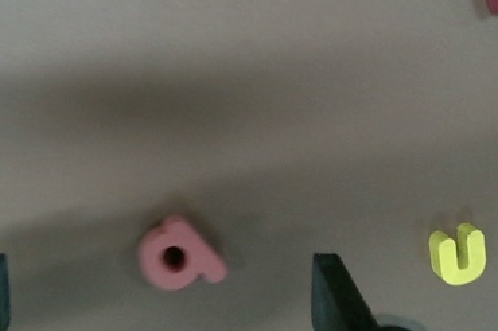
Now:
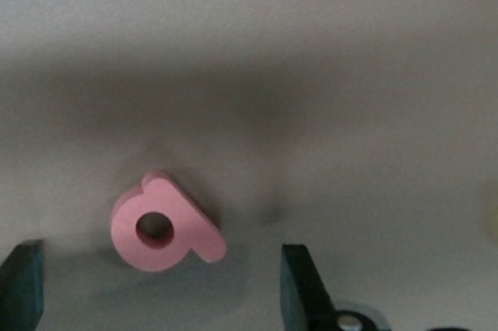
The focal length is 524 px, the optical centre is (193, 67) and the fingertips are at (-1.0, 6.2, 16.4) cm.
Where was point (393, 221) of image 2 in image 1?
[351, 247]
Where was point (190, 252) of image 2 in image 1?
[199, 275]
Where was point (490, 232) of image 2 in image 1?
[423, 254]
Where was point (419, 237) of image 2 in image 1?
[370, 259]
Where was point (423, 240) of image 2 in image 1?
[373, 261]
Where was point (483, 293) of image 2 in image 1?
[419, 302]
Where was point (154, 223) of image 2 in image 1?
[173, 253]
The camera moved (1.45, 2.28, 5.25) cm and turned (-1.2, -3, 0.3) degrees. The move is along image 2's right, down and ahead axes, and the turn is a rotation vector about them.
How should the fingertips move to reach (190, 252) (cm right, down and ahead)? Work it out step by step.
Match in image 1: (199, 275)
Lens distortion: small
Corrected for the turn = (199, 275) rotated by (1.2, 3, -0.3) degrees = (227, 263)
Shift in x = 227 - 190 = 37 px
Pixels from centre = 227 - 193 = 34 px
Depth = (focal length · move right - pixels from centre · move ahead) / shift = (524 · 1.45 - 34 · 5.25) / 37 = (759.8 - 178.5) / 37 = 581.3 / 37 = 15.7 cm
Right of the camera = (x - centre x) · depth / focal length = (190 - 193) · 15.7 / 524 = -0.1 cm
Down from the camera = (y - centre y) · depth / focal length = (252 - 67) · 15.7 / 524 = 5.5 cm
Offset = (right, down, depth) - fingertips = (-0.1, 5.5, 15.7) - (-1.0, 6.2, 16.4) = (0.9, -0.7, -0.7) cm
Would closing now pinch that exact spot? yes
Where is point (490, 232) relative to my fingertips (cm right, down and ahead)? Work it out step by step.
Match in image 1: (423, 254)
Lens distortion: small
Corrected for the turn = (423, 254) rotated by (1.2, 3, -0.3) degrees = (456, 245)
Shift in x = 456 - 490 = -34 px
Pixels from centre = 456 - 193 = 263 px
Depth = (focal length · move right - pixels from centre · move ahead) / shift = (524 · 1.45 - 263 · 5.25) / (-34) = (759.8 - 1380.75) / (-34) = -620.95 / (-34) = 18.3 cm
Right of the camera = (x - centre x) · depth / focal length = (490 - 193) · 18.3 / 524 = 10.4 cm
Down from the camera = (y - centre y) · depth / focal length = (232 - 67) · 18.3 / 524 = 5.8 cm
Offset = (right, down, depth) - fingertips = (10.4, 5.8, 18.3) - (-1.0, 6.2, 16.4) = (11.4, -0.4, 1.9) cm
Would closing now pinch that exact spot? no
